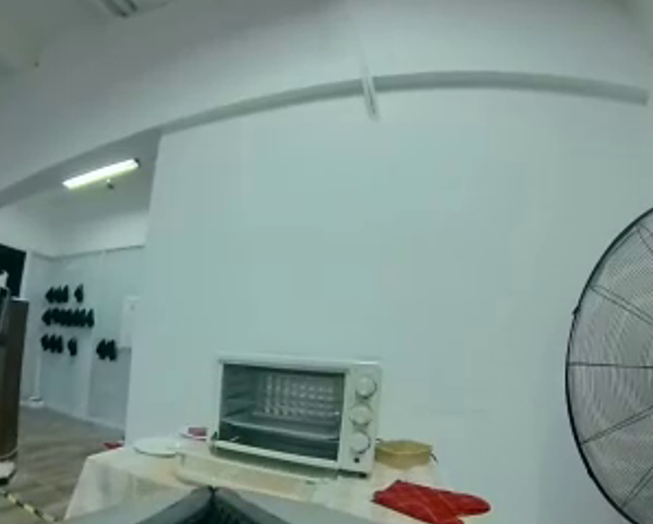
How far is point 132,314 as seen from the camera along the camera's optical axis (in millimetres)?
3234

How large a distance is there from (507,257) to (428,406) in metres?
0.547

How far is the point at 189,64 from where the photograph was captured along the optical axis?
5.216ft

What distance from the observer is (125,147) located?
1.610 meters

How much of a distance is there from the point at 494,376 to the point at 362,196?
2.434 ft

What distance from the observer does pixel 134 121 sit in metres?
1.541

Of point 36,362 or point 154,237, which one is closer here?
point 154,237

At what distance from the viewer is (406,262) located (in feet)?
3.818

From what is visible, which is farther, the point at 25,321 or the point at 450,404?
the point at 25,321

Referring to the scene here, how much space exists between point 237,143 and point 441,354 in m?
1.157

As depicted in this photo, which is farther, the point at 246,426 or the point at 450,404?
the point at 450,404

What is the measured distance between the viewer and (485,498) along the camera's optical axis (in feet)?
2.952

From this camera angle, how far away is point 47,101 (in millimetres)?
1836

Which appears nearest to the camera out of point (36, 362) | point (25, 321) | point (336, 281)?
point (336, 281)

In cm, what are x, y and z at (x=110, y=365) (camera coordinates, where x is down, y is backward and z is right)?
(113.2, -309.0, -241.9)

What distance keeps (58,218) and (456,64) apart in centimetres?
479.6

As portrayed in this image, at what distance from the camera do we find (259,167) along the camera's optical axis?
1.367 m

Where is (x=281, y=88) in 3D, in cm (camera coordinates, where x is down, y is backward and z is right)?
(-75.6, -141.4, -16.0)

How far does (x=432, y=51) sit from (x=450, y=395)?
1.309m

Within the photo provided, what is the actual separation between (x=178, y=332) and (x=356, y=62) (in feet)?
4.417

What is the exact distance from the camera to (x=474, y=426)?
978 millimetres

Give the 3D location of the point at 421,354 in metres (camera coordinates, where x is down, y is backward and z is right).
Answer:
(0.283, -1.067, 0.314)

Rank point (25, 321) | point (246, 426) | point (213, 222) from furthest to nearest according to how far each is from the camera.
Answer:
point (25, 321) → point (213, 222) → point (246, 426)
